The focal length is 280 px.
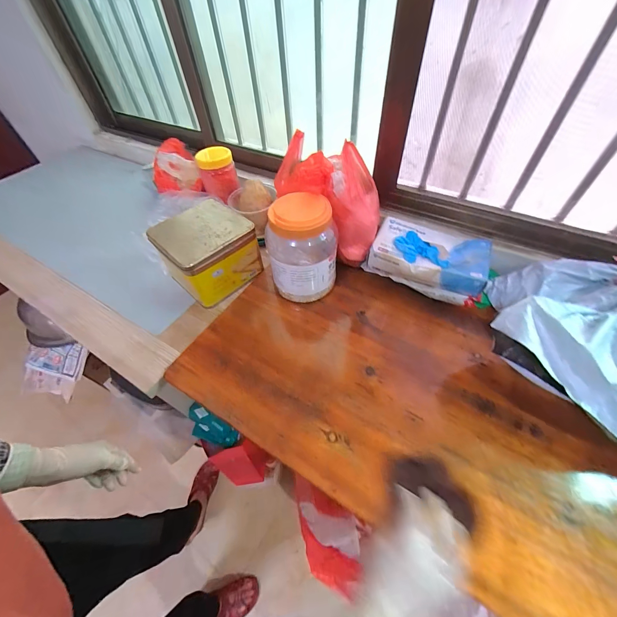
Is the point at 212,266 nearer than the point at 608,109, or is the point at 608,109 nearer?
the point at 212,266

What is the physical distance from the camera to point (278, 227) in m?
0.496

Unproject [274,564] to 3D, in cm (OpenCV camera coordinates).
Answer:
(-11.0, 83.1, 90.6)

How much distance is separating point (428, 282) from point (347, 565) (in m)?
0.523

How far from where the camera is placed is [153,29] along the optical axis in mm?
908

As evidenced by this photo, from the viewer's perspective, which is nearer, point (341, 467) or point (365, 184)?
point (341, 467)

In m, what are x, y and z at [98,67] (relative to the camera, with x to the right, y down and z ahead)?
(-0.823, -0.942, 1.091)

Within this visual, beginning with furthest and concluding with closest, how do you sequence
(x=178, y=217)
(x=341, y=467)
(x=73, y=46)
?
1. (x=73, y=46)
2. (x=178, y=217)
3. (x=341, y=467)

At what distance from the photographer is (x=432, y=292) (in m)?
0.590

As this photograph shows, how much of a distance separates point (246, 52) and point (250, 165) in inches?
24.73

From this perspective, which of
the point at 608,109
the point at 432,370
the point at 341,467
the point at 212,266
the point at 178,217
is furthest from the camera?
the point at 608,109

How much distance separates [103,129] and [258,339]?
4.115 ft

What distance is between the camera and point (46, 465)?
0.385 m

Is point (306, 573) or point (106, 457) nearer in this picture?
point (106, 457)

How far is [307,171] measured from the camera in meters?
0.510

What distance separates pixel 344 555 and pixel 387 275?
524mm

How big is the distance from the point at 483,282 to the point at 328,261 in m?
0.299

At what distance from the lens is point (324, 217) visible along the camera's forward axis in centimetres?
49.2

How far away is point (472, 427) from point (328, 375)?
0.246 metres

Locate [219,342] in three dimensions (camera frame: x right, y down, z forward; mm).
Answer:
(-182, 70, 569)

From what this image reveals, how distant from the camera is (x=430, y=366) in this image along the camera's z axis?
51.2 centimetres

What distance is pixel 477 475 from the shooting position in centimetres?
40.9

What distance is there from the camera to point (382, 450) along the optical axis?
42.7cm
